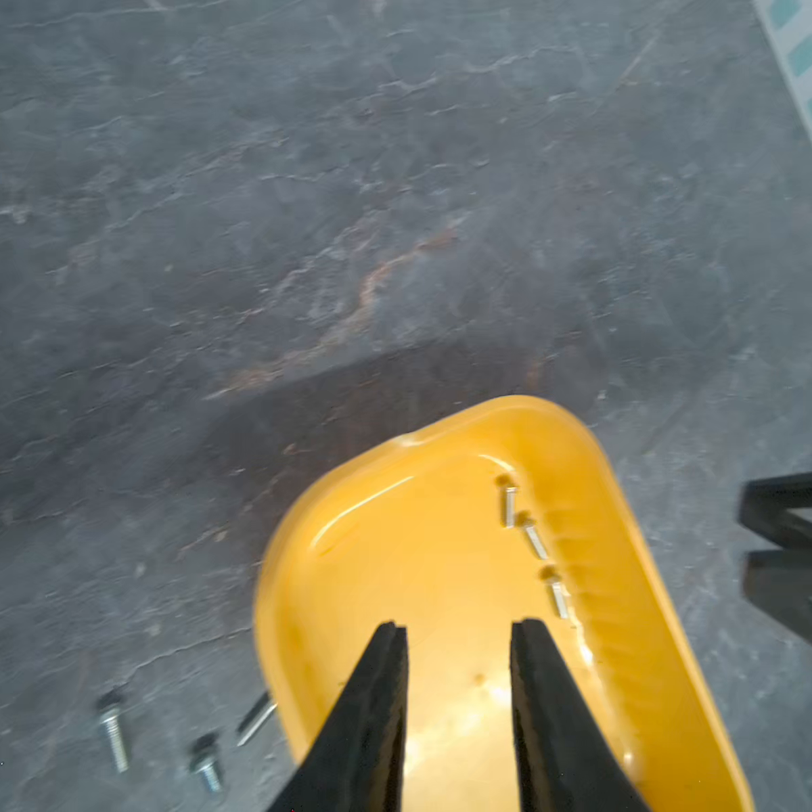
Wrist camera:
Would the jaws have to travel up or down in the wrist-cam image to be aimed directly at the screw at <109, 717>? Down.
On which side, left or right, of the fingers is the screw at <109, 717>? Left.
